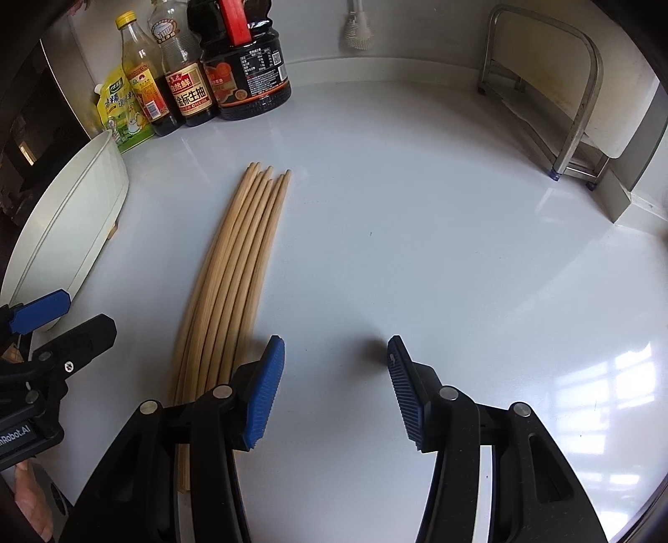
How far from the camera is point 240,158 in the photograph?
0.217 metres

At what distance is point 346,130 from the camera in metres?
0.220

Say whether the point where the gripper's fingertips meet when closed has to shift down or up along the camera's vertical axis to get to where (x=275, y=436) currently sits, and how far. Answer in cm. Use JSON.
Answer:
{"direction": "down", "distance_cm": 4.0}

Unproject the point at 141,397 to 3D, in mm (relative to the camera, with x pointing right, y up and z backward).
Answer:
(-129, -74, -122)

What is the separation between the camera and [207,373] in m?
0.122

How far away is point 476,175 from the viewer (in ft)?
0.587

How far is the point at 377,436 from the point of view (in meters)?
0.108

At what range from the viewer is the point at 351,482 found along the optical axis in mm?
97

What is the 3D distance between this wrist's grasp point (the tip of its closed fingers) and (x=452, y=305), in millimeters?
69

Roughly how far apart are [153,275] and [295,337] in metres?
0.130

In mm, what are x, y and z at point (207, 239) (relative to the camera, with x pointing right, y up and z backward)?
(-95, 34, -173)

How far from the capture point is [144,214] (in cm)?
20.2

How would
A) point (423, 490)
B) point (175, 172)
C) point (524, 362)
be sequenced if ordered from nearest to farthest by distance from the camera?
point (423, 490) → point (524, 362) → point (175, 172)

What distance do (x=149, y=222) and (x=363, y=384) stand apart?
0.235 m

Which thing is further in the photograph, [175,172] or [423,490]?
[175,172]

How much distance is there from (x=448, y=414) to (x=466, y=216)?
0.141m

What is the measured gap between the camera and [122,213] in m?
0.213

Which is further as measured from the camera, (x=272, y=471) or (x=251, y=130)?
(x=251, y=130)

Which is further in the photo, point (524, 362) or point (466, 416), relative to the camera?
point (524, 362)

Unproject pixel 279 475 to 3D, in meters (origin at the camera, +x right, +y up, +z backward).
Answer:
(-0.028, -0.096, -0.101)

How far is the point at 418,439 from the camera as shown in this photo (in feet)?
0.225

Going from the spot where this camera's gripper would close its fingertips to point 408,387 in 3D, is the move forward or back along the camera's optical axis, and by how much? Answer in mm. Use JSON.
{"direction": "back", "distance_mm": 45}

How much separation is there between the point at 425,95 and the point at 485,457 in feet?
1.245

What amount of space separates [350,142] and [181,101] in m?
0.259

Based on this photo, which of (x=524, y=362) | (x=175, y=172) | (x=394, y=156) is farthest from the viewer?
(x=175, y=172)

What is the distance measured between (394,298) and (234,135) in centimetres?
25.5

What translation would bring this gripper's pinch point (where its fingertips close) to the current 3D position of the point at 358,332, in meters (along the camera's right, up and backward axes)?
(0.011, 0.011, -0.003)
